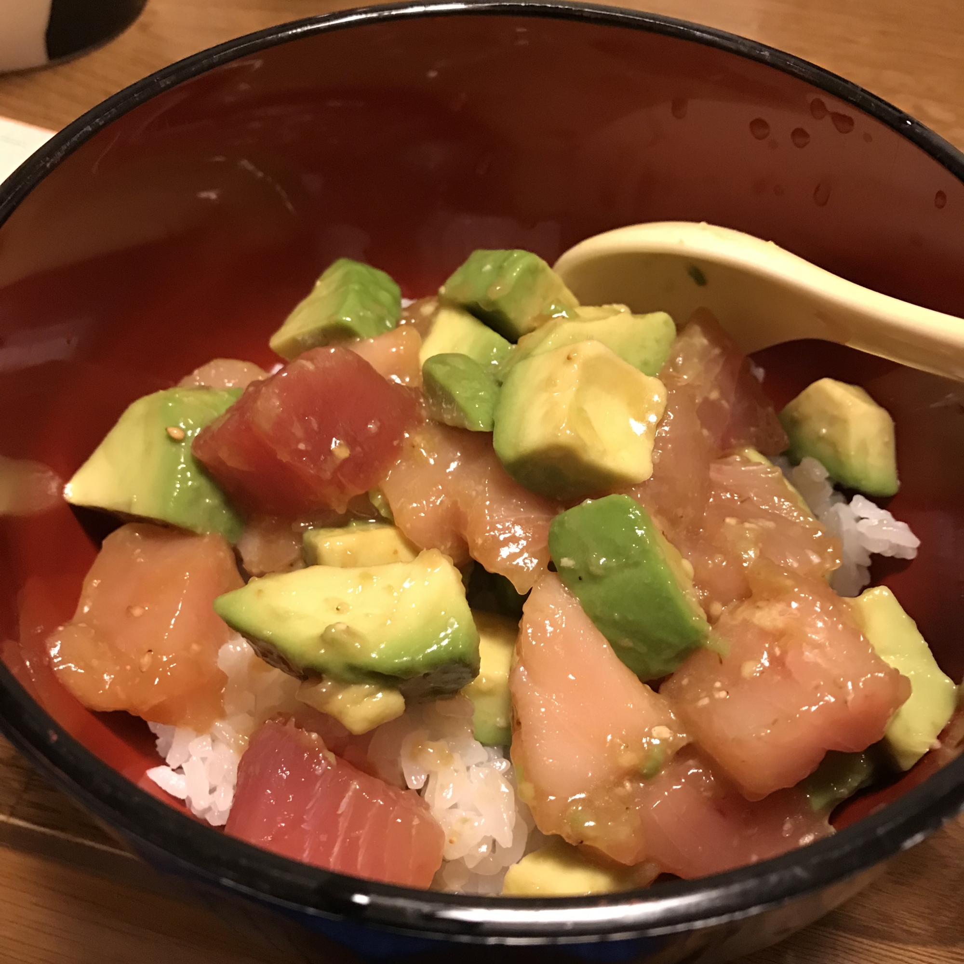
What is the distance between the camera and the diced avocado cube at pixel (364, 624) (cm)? Roughly 15.7 centimetres from the viewpoint.
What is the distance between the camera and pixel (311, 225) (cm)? Roughly 21.8 centimetres from the viewpoint.
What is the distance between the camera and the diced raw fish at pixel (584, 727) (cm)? Roughly 15.9 centimetres from the viewpoint.
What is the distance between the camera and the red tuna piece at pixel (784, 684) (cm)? Roughly 15.5 centimetres from the viewpoint.
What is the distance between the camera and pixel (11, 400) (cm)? Roughly 17.6 centimetres from the viewpoint.
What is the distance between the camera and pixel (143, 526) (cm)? Roughly 18.5 centimetres from the viewpoint.
